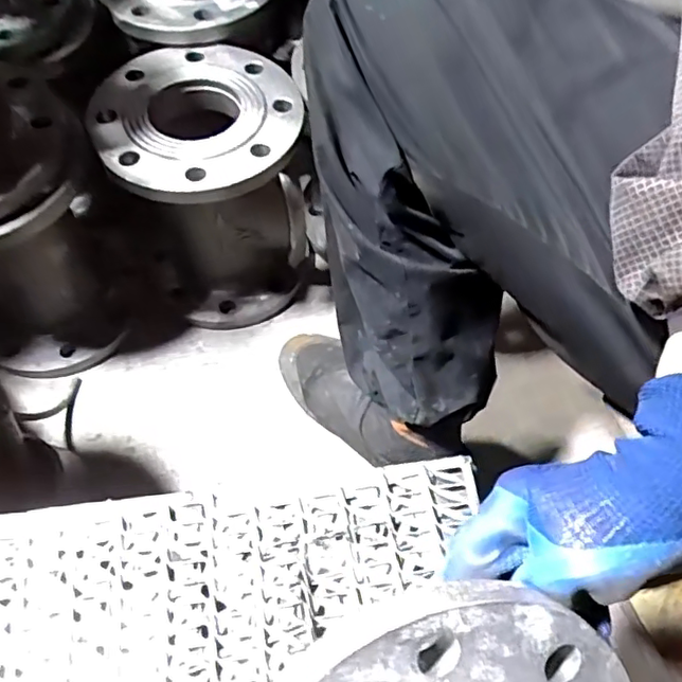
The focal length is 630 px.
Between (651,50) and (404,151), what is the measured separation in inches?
5.24

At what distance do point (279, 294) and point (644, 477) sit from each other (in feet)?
1.71

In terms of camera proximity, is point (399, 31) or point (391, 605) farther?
point (391, 605)

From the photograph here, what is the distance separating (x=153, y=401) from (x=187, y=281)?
5.87 inches

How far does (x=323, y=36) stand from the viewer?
34.4 centimetres

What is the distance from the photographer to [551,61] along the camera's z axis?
0.31 metres

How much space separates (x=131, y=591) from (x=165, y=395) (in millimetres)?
319

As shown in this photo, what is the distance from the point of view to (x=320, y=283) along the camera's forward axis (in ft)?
2.48

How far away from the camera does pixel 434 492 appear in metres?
0.41

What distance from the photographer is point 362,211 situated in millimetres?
395

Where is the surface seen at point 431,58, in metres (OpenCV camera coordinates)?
(0.047, -0.147, 0.327)

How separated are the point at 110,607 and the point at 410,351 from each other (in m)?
0.25

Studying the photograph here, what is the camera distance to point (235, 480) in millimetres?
635

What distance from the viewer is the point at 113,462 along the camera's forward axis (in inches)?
24.70

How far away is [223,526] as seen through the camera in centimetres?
40.3

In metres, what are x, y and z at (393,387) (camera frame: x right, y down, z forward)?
(0.042, 0.037, 0.501)

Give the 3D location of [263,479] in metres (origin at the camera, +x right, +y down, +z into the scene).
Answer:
(-0.079, 0.141, 0.640)

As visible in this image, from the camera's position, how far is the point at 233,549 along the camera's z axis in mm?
398

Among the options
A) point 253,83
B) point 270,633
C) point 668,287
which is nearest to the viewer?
point 668,287

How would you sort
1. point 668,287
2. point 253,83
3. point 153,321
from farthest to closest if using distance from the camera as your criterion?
point 153,321
point 253,83
point 668,287

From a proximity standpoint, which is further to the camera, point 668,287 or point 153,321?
point 153,321

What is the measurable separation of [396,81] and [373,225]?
0.09 meters
